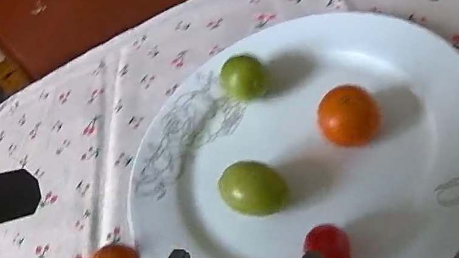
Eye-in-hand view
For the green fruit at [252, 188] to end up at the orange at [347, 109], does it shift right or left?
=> Right.
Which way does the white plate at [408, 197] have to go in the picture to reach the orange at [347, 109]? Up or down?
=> Up.
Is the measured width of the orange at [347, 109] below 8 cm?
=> Yes.
